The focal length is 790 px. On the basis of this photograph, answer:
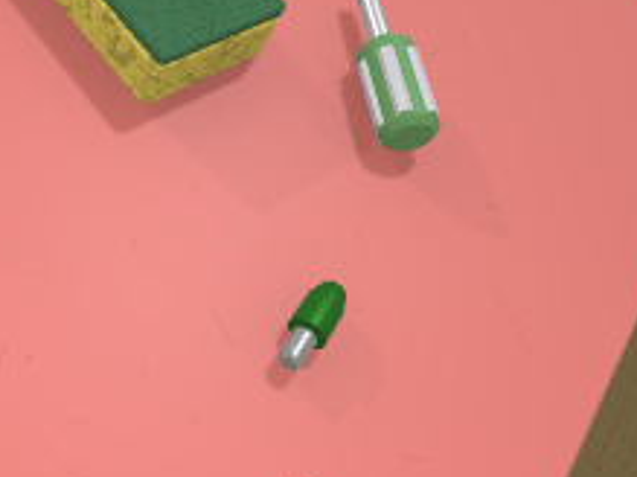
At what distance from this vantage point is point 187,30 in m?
0.290

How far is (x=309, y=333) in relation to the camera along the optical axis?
0.892 feet

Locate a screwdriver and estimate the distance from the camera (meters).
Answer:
(394,79), 0.335 meters

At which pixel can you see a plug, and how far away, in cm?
(312, 324), 27.1 cm

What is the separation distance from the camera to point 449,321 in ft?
1.040

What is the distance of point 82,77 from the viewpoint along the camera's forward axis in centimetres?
29.6

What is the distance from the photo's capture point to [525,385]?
1.043 feet
